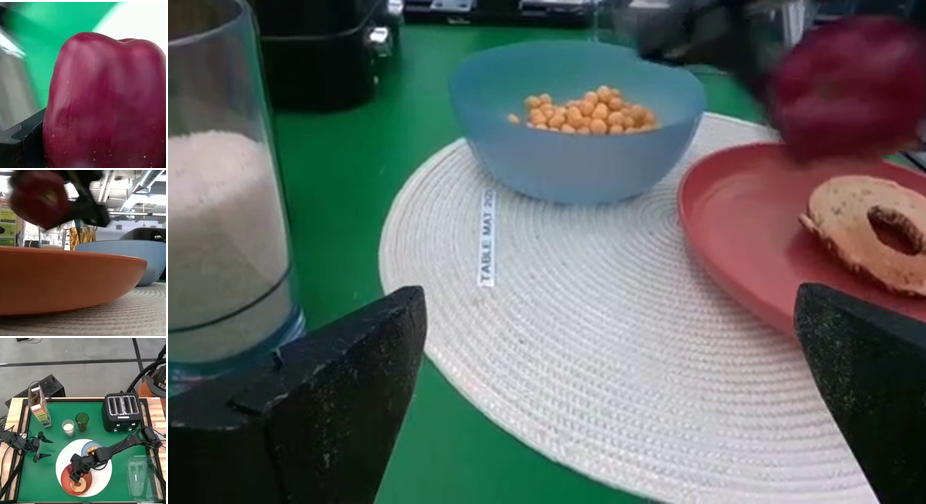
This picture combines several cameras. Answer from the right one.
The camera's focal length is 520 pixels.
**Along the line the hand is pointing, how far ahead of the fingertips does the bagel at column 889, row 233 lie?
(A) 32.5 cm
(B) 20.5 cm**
B

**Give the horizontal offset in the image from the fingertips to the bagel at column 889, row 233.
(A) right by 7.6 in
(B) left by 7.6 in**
A

